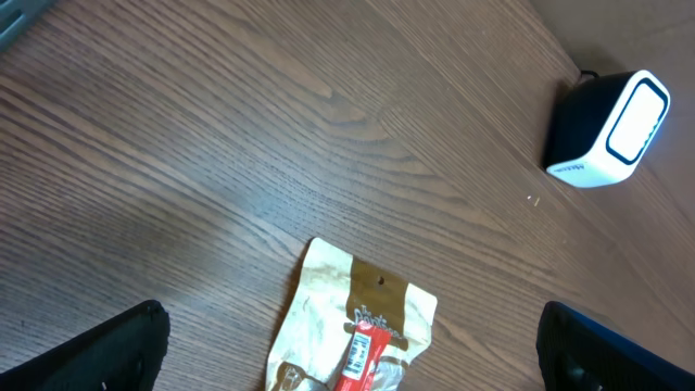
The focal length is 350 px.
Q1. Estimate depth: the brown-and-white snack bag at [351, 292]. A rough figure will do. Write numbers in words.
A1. twenty-nine centimetres

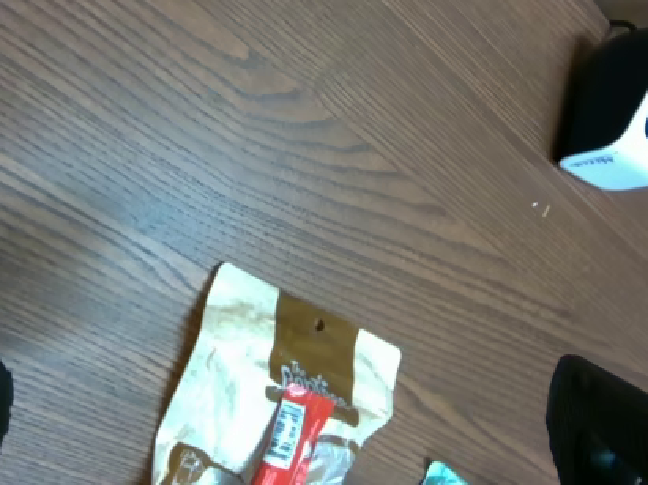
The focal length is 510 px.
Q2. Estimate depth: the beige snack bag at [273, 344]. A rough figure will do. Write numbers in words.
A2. twenty-nine centimetres

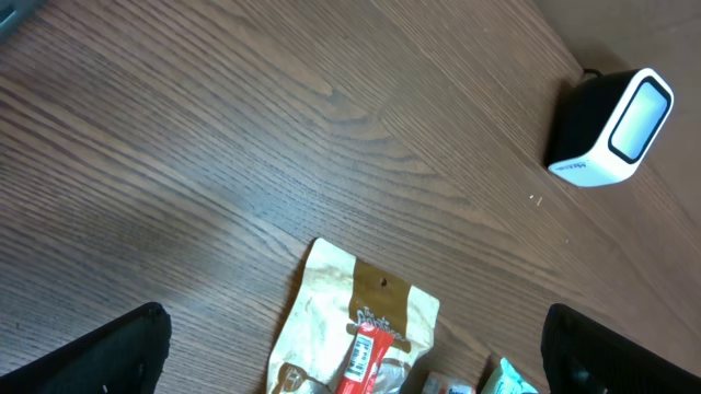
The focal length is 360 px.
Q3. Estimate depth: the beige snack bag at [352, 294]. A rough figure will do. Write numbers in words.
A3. twenty-eight centimetres

